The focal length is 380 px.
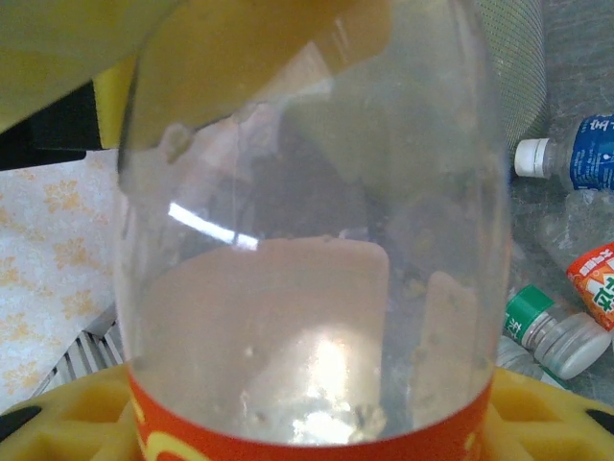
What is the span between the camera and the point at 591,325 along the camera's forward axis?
0.714 ft

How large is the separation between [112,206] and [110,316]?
0.198m

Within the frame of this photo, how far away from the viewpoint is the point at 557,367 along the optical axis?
0.219 metres

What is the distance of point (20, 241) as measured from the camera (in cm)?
55.9

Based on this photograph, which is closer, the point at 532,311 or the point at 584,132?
the point at 532,311

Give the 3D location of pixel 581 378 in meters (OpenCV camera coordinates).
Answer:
(0.175, 0.098, 0.240)

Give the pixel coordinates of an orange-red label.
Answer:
[317,453]

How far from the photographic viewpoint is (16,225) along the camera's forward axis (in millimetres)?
550

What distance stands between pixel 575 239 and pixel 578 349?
68 mm

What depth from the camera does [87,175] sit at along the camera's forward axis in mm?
593

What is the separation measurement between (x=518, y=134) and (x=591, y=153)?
6.0cm

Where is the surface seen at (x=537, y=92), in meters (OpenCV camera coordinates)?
(0.184, -0.109, 0.301)

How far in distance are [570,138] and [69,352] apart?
2.483 ft

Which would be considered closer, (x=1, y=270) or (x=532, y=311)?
(x=532, y=311)

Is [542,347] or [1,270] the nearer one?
[542,347]

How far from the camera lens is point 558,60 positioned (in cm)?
38.0

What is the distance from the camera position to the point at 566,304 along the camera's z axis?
232mm

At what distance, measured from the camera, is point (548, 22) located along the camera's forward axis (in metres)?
0.415
